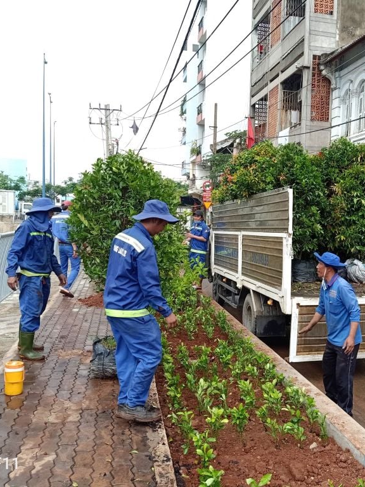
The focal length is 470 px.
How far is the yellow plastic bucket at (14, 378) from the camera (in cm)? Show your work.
Edge pixels: (14, 360), (14, 396)
True size: about 31.5 cm
Apparent size = 396 - 360 = 36 px
Depth = focal length * true size / apparent size = 470 * 31.5 / 36 = 411.2 cm
